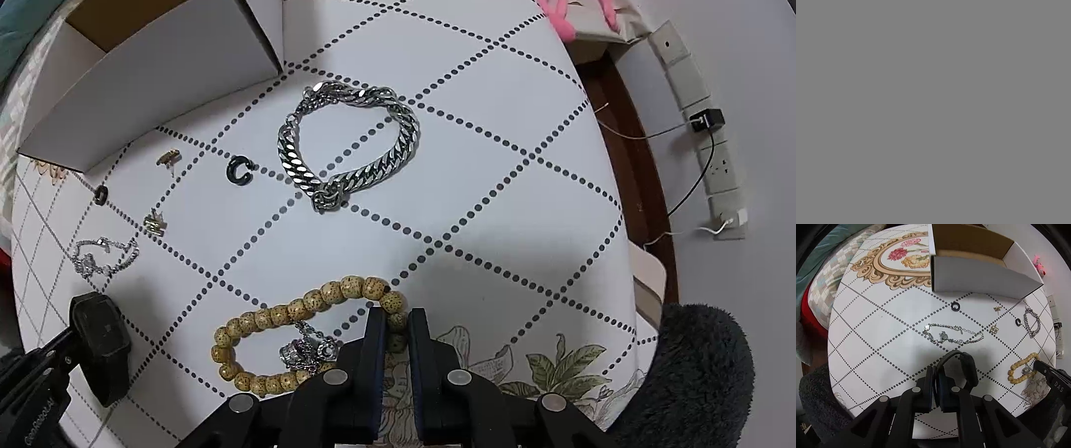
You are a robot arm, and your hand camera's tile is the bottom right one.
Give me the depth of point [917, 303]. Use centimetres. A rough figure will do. 14
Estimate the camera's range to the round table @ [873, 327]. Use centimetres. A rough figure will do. 14
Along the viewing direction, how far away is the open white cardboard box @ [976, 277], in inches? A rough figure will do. 4
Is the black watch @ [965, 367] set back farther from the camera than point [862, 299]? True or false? false
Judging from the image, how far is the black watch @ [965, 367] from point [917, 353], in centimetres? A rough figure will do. 6
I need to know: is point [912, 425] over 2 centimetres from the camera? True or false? true
